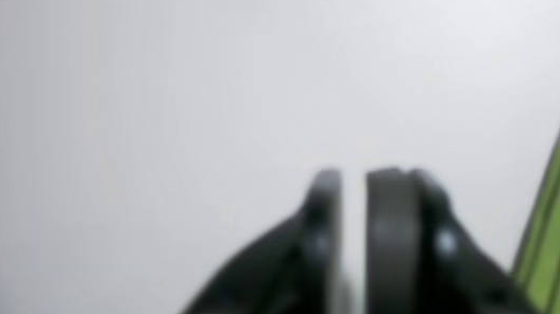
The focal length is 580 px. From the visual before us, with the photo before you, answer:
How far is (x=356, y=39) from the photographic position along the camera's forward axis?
146mm

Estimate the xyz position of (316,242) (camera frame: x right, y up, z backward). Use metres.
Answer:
(0.006, -0.015, -0.098)

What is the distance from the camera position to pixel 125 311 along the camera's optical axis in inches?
6.01

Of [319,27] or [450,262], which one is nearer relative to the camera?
[450,262]

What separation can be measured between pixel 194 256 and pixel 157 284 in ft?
0.04

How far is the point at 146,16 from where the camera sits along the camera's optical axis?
154 millimetres

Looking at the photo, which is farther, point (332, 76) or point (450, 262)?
point (332, 76)

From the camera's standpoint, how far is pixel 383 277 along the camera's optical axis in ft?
0.31

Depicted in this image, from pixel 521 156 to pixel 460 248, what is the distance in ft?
0.19

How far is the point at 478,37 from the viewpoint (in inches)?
5.56

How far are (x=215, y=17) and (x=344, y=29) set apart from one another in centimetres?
3.2

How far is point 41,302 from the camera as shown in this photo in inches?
6.16

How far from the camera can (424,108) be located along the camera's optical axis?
0.14m

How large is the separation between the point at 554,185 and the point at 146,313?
0.352 ft

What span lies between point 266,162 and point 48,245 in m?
0.06

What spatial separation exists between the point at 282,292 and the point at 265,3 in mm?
84

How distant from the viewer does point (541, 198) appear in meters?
0.13

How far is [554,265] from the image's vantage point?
4.83 inches

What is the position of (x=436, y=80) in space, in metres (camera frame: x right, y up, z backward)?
(0.039, 0.019, -0.142)

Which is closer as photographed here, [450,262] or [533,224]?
[450,262]

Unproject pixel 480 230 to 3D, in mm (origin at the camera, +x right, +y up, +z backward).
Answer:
(50, -18, -137)
